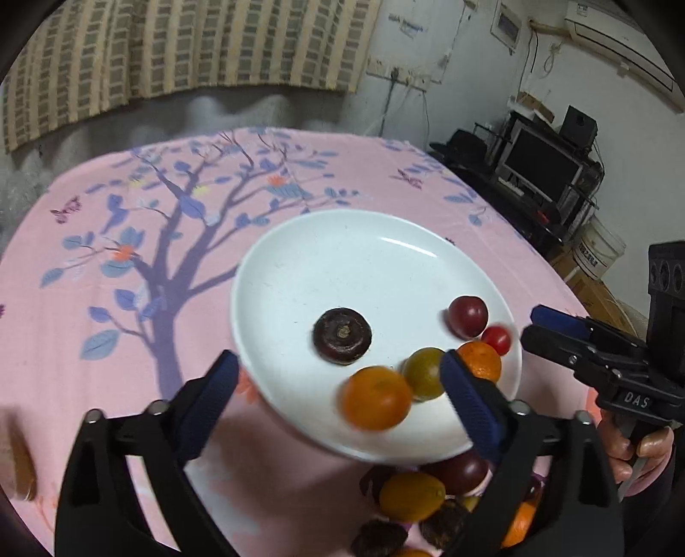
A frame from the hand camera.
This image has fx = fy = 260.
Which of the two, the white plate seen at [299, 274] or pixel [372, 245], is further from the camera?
Pixel [372, 245].

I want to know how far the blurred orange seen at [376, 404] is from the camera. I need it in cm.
14.2 cm.

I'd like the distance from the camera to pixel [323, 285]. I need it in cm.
23.9 cm.

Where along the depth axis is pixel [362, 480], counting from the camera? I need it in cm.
13.6 cm.

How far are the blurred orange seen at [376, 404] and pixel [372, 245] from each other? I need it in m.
0.186 m.

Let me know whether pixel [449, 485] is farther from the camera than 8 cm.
Yes.

